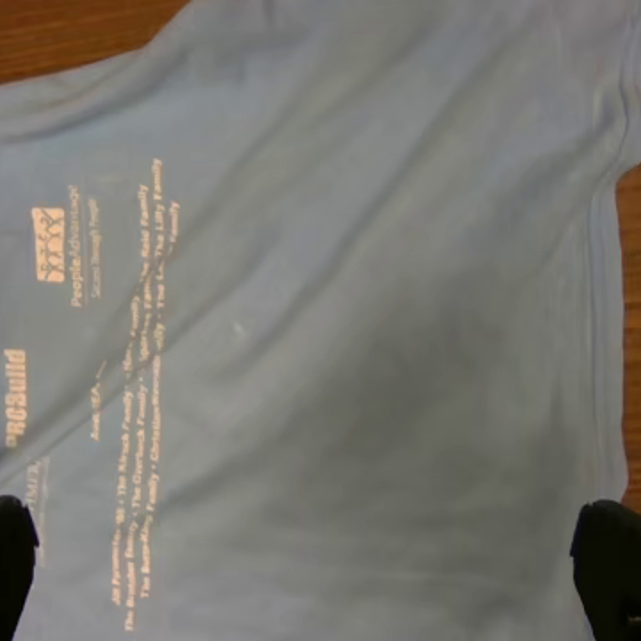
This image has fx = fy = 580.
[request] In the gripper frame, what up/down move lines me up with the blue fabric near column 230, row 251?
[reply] Down by 23 millimetres
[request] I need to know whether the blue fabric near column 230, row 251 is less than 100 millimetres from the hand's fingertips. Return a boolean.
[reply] False
